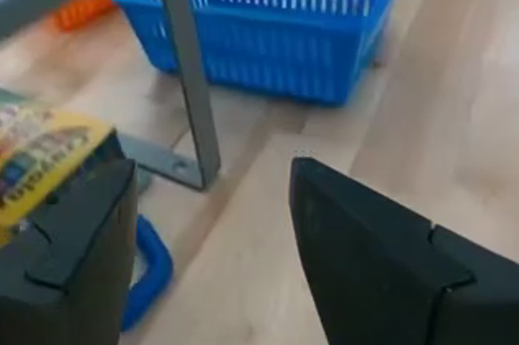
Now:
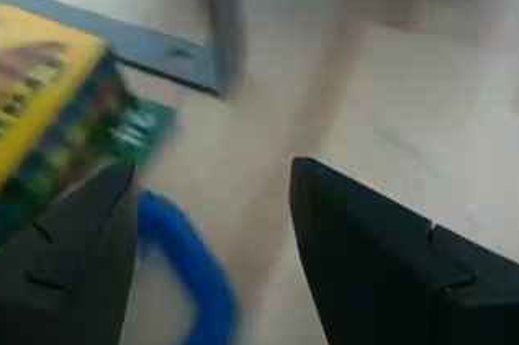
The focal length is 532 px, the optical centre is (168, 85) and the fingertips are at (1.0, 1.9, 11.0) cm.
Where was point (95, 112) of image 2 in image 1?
[104, 167]
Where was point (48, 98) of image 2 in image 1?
[78, 153]
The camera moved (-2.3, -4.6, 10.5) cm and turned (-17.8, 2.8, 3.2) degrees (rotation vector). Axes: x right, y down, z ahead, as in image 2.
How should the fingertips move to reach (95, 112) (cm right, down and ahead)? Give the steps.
Same point in image 1: (104, 167)
Lens distortion: small
Corrected for the turn = (104, 167) rotated by (17.8, -2.8, -3.2) degrees = (77, 5)
Disparity in y = 5 - 112 = -107 px
Pixels from centre = 5 - 85 = -80 px
Depth = (focal length × move down - pixels from centre × move ahead) / disparity = (532 × (-4.6) - (-80) × 10.5) / (-107) = (-2447.2 - (-840)) / (-107) = -1607.2 / (-107) = 15.0 cm
Right of the camera = (x - centre x) × depth / focal length = (95 - 168) × 15.0 / 532 = -2.1 cm
Down from the camera = (y - centre y) × depth / focal length = (112 - 85) × 15.0 / 532 = 0.8 cm
From the fingertips = (right, down, depth) - fingertips = (-2.1, 0.8, 15.0) - (1.0, 1.9, 11.0) = (-3.1, -1.1, 4.0) cm
Is that point where the fingertips would close? no
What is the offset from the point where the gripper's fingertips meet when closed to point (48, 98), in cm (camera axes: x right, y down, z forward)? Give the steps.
Same point in image 1: (78, 153)
Lens distortion: small
Corrected for the turn = (78, 153) rotated by (17.8, -2.8, -3.2) degrees = (49, -8)
Disparity in y = -8 - 98 = -106 px
Pixels from centre = -8 - 85 = -93 px
Depth = (focal length × move down - pixels from centre × move ahead) / disparity = (532 × (-4.6) - (-93) × 10.5) / (-106) = (-2447.2 - (-976.5)) / (-106) = -1470.7 / (-106) = 13.9 cm
Right of the camera = (x - centre x) × depth / focal length = (48 - 168) × 13.9 / 532 = -3.1 cm
Down from the camera = (y - centre y) × depth / focal length = (98 - 85) × 13.9 / 532 = 0.3 cm
From the fingertips = (right, down, depth) - fingertips = (-3.1, 0.3, 13.9) - (1.0, 1.9, 11.0) = (-4.1, -1.6, 2.9) cm
Is that point where the fingertips would close? no
